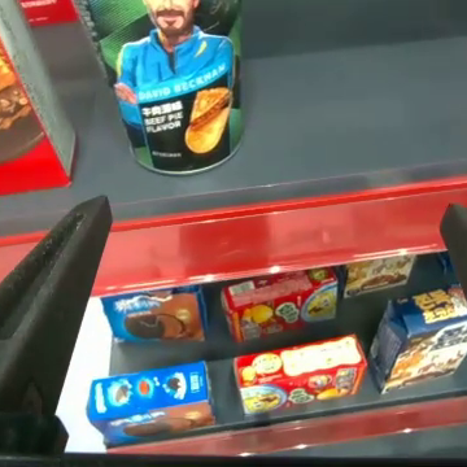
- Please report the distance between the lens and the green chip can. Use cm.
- 18.4 centimetres
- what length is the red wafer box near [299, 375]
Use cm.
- 15.0 centimetres
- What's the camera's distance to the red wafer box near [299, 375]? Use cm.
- 49.0 centimetres
